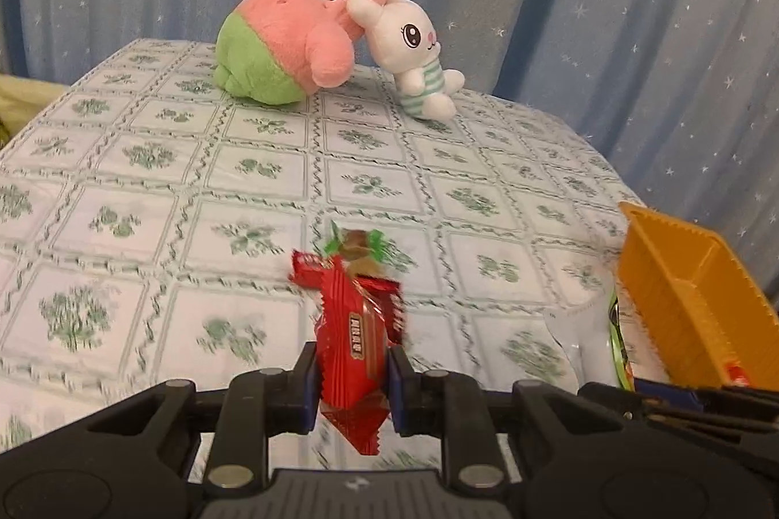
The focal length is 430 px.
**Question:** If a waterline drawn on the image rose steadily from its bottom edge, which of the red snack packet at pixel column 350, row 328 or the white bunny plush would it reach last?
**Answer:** the white bunny plush

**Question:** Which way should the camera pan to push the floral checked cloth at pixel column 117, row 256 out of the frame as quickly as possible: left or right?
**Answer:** right

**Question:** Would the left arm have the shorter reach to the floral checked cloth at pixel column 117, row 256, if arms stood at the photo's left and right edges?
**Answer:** yes

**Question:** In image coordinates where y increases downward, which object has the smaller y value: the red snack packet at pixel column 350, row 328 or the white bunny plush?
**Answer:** the white bunny plush

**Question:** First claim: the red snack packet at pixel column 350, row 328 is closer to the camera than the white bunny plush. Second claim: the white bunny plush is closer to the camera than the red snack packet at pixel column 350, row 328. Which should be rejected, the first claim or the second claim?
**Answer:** the second claim

